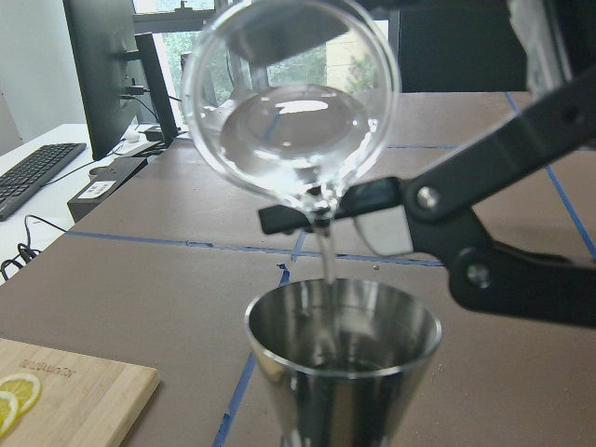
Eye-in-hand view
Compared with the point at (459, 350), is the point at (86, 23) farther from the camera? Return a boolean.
True
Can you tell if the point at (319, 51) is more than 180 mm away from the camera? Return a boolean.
False
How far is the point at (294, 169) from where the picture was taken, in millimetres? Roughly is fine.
116 mm.
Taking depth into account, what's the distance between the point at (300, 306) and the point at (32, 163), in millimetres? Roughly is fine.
1303 mm.
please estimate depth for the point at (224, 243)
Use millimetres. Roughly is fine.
663 mm.
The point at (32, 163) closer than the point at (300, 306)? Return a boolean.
False
